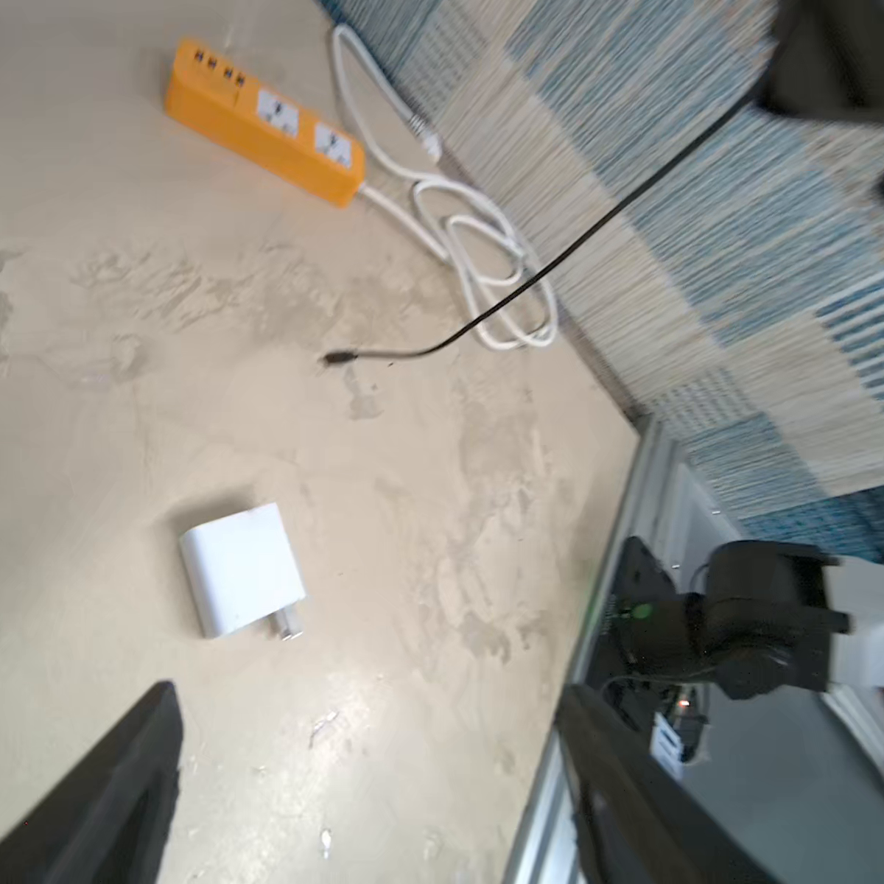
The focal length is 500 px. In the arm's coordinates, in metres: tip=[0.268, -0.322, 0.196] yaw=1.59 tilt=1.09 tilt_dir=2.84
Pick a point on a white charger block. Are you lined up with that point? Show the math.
White charger block: at (242, 569)
Where the gripper would land, going straight down: (168, 727)
Gap right in the image: about 0.017 m
Gap up in the image: about 0.067 m
Image right, in the arm's axes = (cos(yaw), sin(yaw)) = (cos(1.59), sin(1.59)) = (-0.019, 1.000)
Image up, in the arm's axes = (-sin(yaw), cos(yaw)) = (-1.000, -0.019)
Move = gap right * image right + gap up * image up = 0.017 * (-0.019, 1.000) + 0.067 * (-1.000, -0.019) = (-0.067, 0.016) m
New position = tip + move = (0.268, -0.322) + (-0.067, 0.016) = (0.201, -0.306) m
Distance to move = sqrt((-0.067)^2 + 0.016^2) = 0.069 m
Lined up (within 0.02 m)? 0.069 >= 0.02, so no
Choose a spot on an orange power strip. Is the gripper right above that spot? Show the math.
Orange power strip: at (267, 127)
Where the gripper would land, going straight down: (168, 727)
Gap right in the image: about -0.013 m (measured in the arm's xy plane; from this camera angle, the point appears right of the landing spot)
Gap up in the image: about 0.381 m
Image right, in the arm's axes = (cos(yaw), sin(yaw)) = (cos(1.59), sin(1.59)) = (-0.019, 1.000)
Image up, in the arm's axes = (-sin(yaw), cos(yaw)) = (-1.000, -0.019)
Move = gap right * image right + gap up * image up = -0.013 * (-0.019, 1.000) + 0.381 * (-1.000, -0.019) = (-0.381, -0.020) m
New position = tip + move = (0.268, -0.322) + (-0.381, -0.020) = (-0.113, -0.342) m
Distance to move = sqrt((-0.381)^2 + (-0.020)^2) = 0.382 m
Lined up (within 0.02 m)? 0.382 >= 0.02, so no
